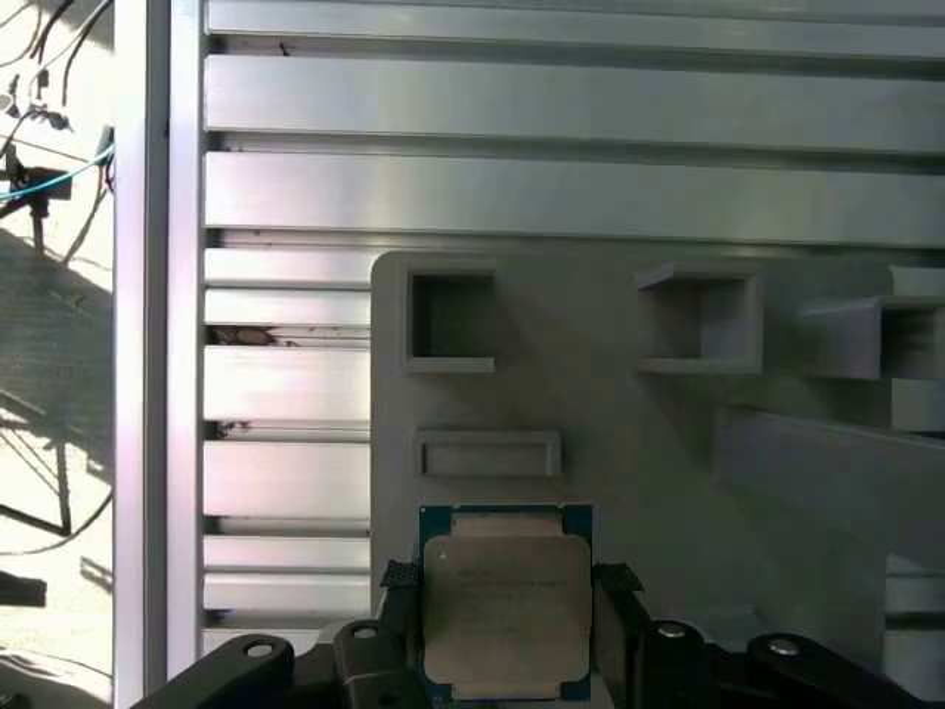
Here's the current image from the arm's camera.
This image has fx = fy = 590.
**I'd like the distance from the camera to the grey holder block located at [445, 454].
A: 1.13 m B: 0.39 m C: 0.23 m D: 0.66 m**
C

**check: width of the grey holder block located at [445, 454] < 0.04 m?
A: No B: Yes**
B

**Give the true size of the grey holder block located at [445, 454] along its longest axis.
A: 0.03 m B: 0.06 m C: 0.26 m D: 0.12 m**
B

